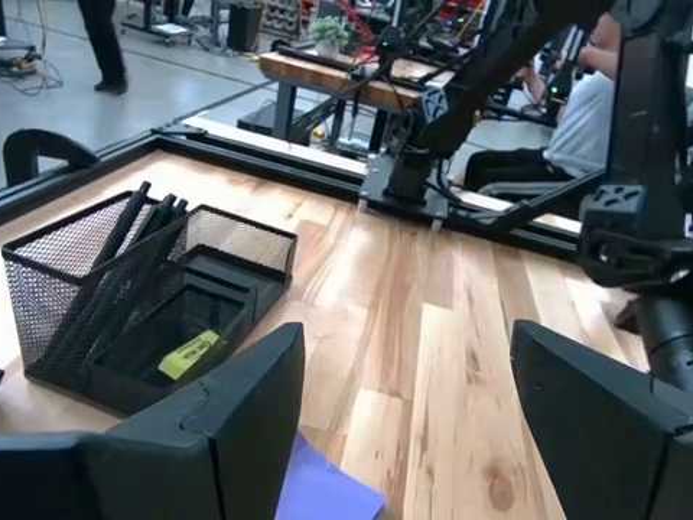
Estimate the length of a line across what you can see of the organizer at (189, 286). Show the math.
True size: about 23.1 cm
Opposite edges: (22, 349), (284, 232)
Size in pixels = sqrt((284 - 22)^2 + (349 - 232)^2) = 287 px
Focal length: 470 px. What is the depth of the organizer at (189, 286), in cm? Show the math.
Distance from the camera = focal length * true size / size in pixels = 470 * 23.1 / 287 = 37.8 cm
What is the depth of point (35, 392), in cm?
30.3
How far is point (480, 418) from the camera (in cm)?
37.4
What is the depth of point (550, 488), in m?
0.331
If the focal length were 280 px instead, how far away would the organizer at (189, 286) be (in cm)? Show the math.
Distance from the camera = focal length * true size / size in pixels = 280 * 23.1 / 287 = 22.5 cm
